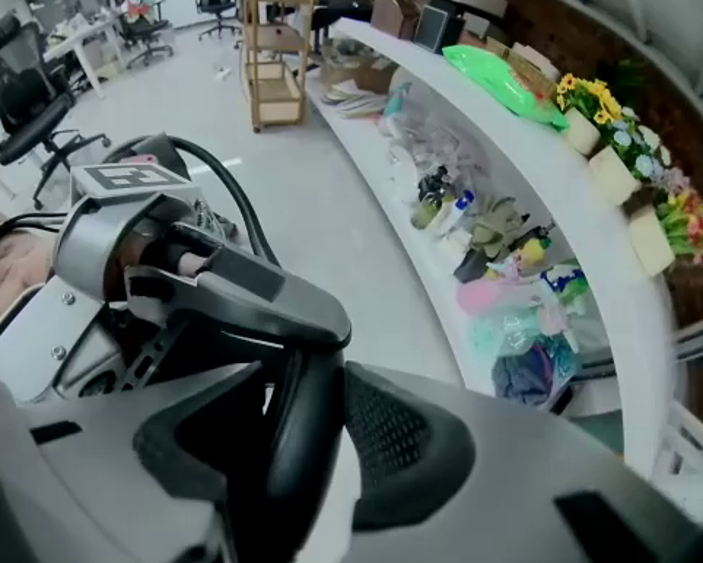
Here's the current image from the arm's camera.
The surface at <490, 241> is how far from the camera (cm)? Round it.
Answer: Around 68 cm
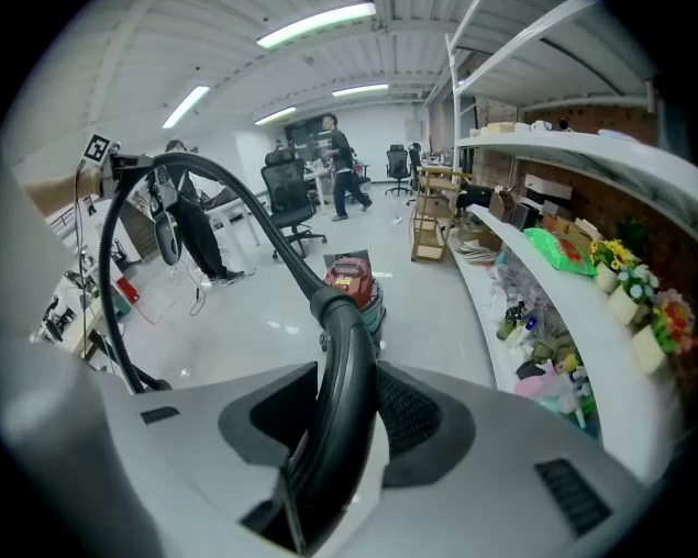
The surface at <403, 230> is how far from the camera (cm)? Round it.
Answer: Around 205 cm
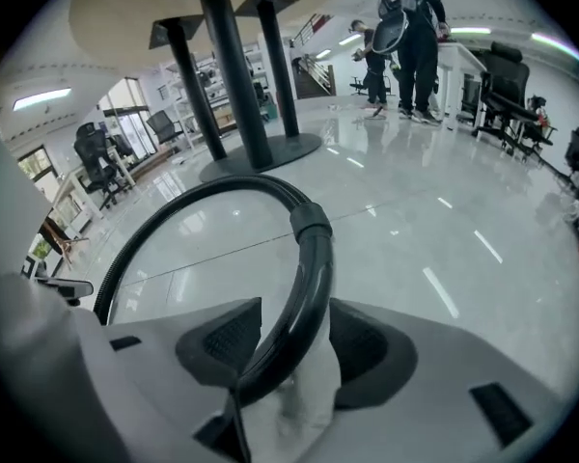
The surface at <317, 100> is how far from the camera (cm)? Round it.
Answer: Around 283 cm
